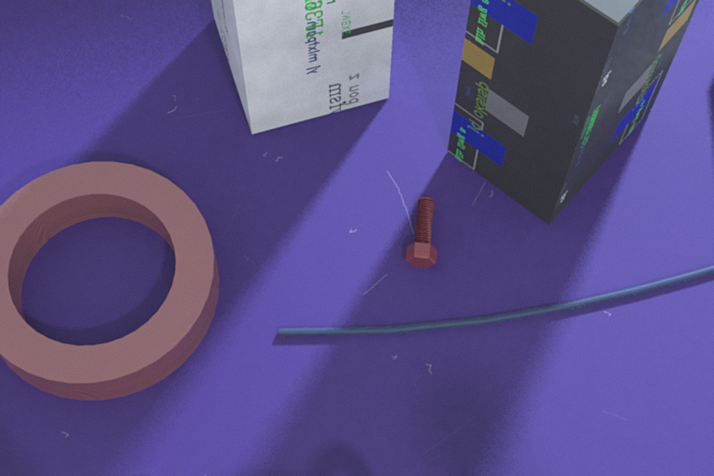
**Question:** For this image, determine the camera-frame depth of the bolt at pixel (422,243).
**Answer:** 546 mm.

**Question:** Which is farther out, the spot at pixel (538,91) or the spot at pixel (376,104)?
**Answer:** The spot at pixel (376,104).

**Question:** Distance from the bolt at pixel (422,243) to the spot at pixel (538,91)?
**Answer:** 99 mm.

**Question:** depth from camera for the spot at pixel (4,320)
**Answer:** 515 mm.

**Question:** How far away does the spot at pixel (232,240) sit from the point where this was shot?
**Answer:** 560 mm.

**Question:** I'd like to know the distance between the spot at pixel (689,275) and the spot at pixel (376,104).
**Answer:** 176 mm.

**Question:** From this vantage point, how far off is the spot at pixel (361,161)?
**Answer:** 580 mm.

